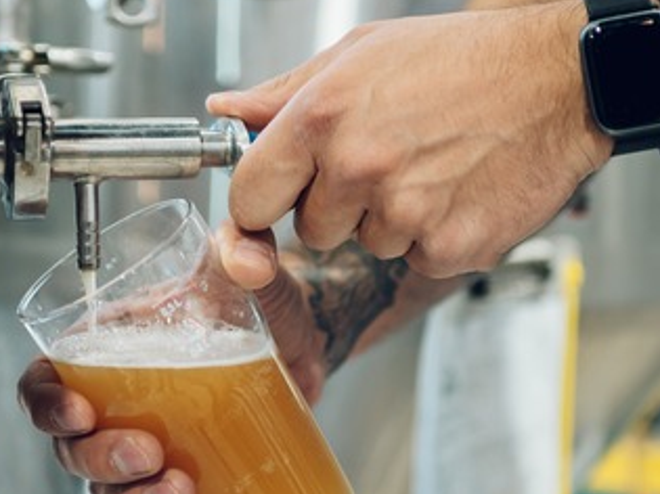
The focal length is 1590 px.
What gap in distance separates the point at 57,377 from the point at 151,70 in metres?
0.55

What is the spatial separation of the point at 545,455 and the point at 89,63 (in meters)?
0.57

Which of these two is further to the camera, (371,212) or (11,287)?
(11,287)

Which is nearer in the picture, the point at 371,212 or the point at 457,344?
the point at 371,212

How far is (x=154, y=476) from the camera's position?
2.25 ft

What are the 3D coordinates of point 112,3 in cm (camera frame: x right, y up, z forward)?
(-15, 16, 105)

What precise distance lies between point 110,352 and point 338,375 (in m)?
0.66

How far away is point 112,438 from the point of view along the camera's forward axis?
67cm

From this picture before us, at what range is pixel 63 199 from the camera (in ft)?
3.76

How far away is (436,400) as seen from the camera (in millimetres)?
1344

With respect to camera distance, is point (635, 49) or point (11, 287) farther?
point (11, 287)

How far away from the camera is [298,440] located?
69 centimetres

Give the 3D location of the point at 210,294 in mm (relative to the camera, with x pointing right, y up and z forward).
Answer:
(-51, -20, 678)

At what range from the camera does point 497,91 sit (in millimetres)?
662

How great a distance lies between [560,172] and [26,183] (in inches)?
8.9

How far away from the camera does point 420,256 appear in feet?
2.27

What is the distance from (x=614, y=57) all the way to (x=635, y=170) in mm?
925

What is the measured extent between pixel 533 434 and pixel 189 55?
1.47 ft

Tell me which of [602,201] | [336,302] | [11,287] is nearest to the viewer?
[336,302]

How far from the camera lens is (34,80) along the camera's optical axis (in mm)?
628

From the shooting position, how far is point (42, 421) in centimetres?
69

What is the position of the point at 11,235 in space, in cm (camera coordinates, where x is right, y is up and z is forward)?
(-23, 1, 115)

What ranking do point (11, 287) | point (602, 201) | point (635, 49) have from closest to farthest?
1. point (635, 49)
2. point (11, 287)
3. point (602, 201)
